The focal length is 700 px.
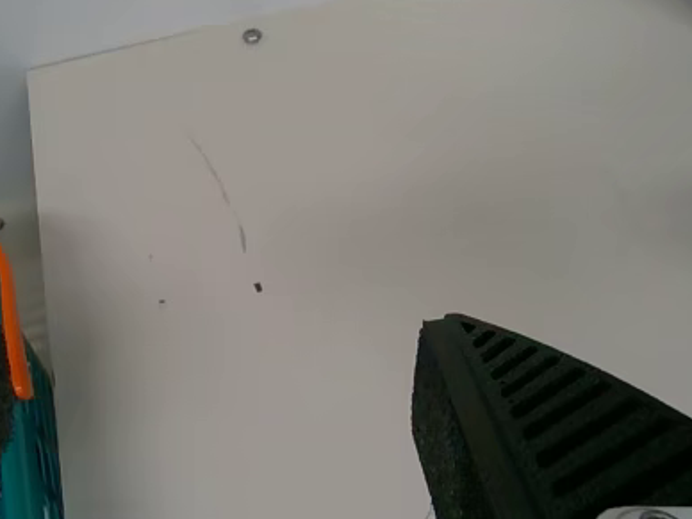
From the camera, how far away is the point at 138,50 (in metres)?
0.501

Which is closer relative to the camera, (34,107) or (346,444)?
(346,444)

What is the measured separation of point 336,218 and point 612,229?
0.165 metres

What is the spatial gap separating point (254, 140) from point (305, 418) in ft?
0.631

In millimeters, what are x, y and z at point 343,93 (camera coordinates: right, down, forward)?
(-3, -114, 484)

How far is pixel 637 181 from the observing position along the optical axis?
0.454 meters

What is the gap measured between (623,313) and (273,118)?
0.248m

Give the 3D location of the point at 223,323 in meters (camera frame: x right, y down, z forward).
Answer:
(-0.071, 0.037, 0.400)

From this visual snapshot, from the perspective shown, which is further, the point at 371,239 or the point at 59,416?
the point at 371,239

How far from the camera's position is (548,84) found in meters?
0.490

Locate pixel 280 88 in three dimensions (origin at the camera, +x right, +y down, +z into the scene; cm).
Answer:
(-4.6, -11.9, 48.6)

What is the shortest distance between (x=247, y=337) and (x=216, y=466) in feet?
0.244

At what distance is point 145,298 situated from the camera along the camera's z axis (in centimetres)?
40.6

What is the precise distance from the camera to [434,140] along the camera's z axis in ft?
1.532

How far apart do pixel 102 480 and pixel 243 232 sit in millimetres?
167

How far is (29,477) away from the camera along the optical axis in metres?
0.302

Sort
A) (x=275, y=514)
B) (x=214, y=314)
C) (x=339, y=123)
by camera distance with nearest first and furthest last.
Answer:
(x=275, y=514)
(x=214, y=314)
(x=339, y=123)

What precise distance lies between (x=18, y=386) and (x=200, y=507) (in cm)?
11.1

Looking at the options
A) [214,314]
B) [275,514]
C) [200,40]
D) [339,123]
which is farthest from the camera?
[200,40]

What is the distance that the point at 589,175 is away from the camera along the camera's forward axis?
0.456 meters

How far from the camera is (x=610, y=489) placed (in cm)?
8.2

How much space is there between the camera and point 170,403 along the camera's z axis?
376 millimetres

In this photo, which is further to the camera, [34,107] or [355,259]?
[34,107]
